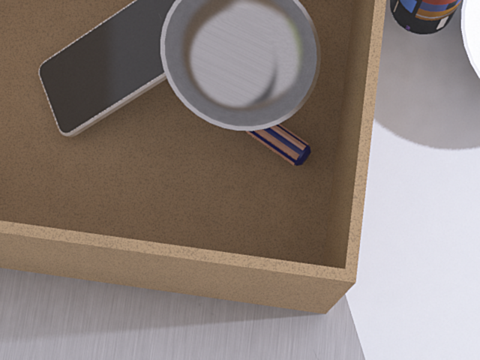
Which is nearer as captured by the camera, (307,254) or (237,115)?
(237,115)

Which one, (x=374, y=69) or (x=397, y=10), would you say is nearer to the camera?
(x=374, y=69)

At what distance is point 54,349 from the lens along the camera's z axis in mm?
644

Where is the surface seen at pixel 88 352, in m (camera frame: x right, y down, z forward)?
(-0.114, 0.129, 0.644)

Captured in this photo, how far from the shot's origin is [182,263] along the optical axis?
51.0 cm

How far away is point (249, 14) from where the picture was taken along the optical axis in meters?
0.633

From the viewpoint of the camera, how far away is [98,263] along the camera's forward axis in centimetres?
56.1

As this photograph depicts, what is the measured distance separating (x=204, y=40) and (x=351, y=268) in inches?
8.77

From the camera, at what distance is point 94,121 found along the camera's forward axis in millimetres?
665

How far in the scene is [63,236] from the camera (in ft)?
1.618

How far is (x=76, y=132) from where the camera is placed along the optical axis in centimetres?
67.0

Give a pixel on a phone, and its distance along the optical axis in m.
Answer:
(106,66), 0.663 m

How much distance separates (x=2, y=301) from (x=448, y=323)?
1.111 feet

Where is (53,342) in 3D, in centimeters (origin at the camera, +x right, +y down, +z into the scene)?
(-14.0, 12.2, 64.5)

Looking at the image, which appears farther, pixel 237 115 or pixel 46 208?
pixel 46 208

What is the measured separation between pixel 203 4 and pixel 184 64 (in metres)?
0.046

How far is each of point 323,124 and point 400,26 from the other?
0.107 m

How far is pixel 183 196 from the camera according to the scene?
2.203 feet
